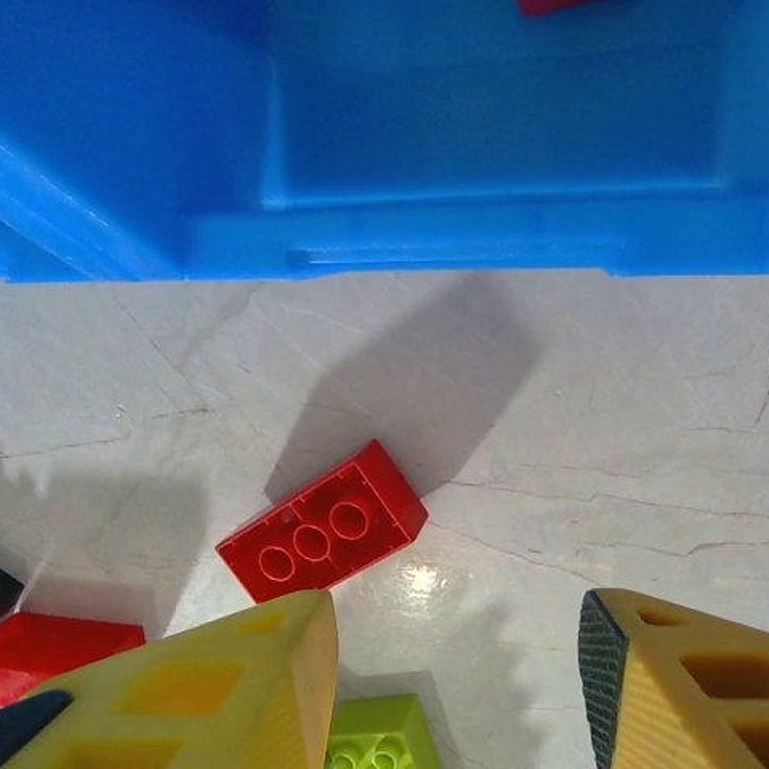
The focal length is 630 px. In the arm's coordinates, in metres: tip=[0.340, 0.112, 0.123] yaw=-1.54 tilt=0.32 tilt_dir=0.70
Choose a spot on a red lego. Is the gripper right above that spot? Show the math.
Red lego: at (322, 521)
Where the gripper would land: (526, 424)
Offset right in the image ~ -0.063 m
Offset up in the image ~ -0.030 m
Image right, in the arm's axes = (cos(yaw), sin(yaw)) = (cos(-1.54), sin(-1.54)) = (0.031, -1.000)
Image up, in the arm's axes = (-sin(yaw), cos(yaw)) = (1.000, 0.031)
Move = offset right * image right + offset up * image up = -0.063 * (0.031, -1.000) + (-0.030) * (1.000, 0.031) = (-0.032, 0.062) m
New position = tip + move = (0.340, 0.112) + (-0.032, 0.062) = (0.308, 0.174) m
Length of the move = sqrt((-0.032)**2 + 0.062**2) = 0.070 m
Lined up (within 0.02 m)? 0.070 >= 0.02, so no
